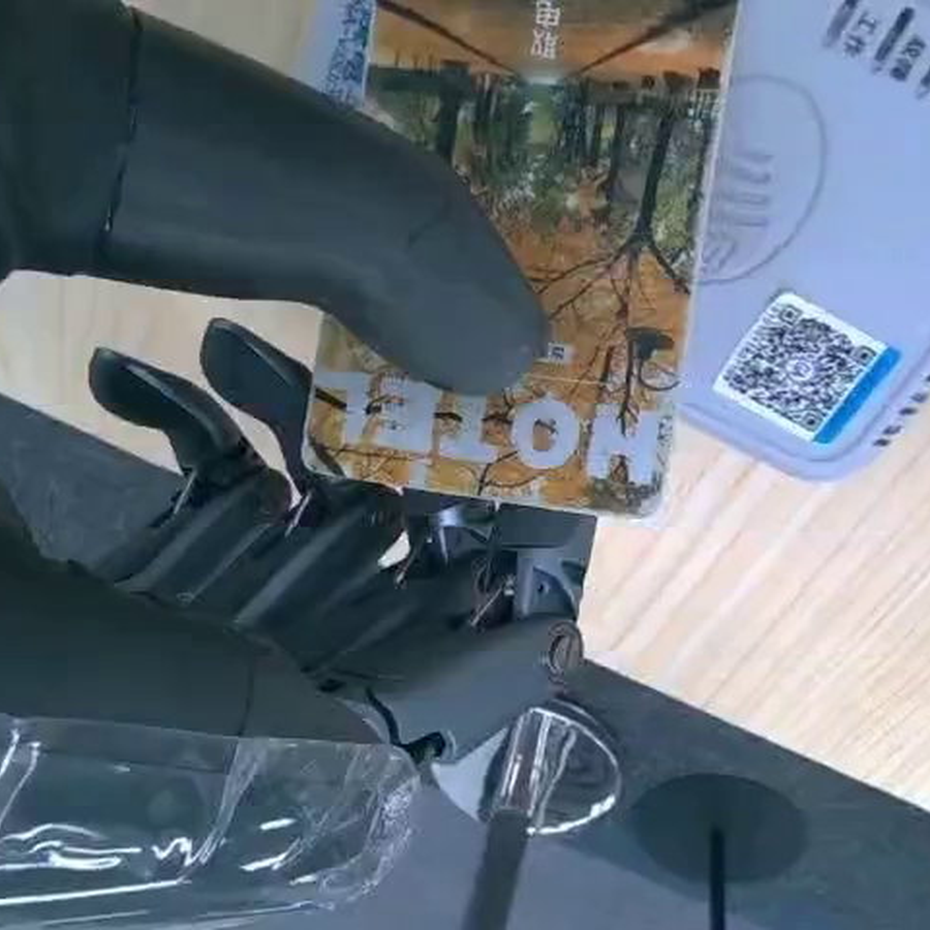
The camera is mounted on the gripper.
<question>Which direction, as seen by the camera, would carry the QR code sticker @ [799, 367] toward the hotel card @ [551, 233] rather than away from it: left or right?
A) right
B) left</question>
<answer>B</answer>
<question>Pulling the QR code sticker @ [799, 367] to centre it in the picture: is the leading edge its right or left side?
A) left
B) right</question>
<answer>A</answer>
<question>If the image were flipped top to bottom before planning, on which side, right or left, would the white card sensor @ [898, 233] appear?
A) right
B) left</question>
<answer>A</answer>
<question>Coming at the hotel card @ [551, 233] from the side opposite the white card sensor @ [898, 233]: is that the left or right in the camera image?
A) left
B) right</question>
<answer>A</answer>
